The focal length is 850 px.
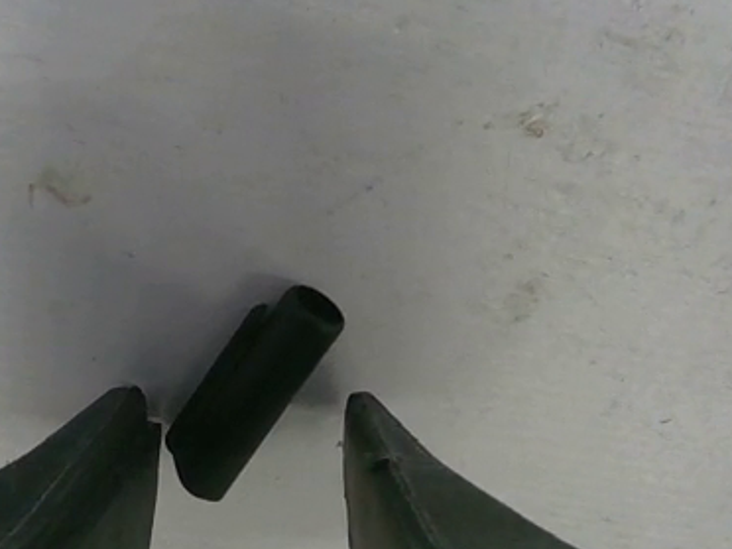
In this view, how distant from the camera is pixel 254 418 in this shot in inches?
5.58

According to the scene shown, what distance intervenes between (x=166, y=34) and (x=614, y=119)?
68mm

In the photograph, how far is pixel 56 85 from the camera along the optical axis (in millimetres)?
113

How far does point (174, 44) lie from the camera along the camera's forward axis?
0.114 metres

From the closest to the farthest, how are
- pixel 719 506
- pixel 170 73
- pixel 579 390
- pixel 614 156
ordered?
pixel 170 73
pixel 614 156
pixel 579 390
pixel 719 506

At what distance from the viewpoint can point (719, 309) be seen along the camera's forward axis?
15.9 centimetres

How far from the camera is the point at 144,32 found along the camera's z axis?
0.112m

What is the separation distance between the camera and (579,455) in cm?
17.2

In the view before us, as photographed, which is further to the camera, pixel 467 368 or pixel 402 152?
pixel 467 368

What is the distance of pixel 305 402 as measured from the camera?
0.151 metres

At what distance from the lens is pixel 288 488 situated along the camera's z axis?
16.0cm

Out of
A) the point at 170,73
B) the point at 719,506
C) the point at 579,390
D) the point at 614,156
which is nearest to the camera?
the point at 170,73

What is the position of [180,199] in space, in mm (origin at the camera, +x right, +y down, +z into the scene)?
(-28, -11, 126)

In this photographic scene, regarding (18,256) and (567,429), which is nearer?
(18,256)

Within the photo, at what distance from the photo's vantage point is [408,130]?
0.128 metres

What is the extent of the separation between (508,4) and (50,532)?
0.090 metres

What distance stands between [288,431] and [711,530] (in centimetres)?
10.2

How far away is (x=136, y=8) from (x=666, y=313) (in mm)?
104

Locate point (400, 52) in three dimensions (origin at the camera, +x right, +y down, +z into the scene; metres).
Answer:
(0.004, -0.031, 0.121)

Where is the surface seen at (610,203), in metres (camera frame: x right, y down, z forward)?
(0.039, -0.011, 0.142)

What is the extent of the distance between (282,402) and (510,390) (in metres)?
0.044

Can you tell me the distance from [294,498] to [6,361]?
0.199 feet
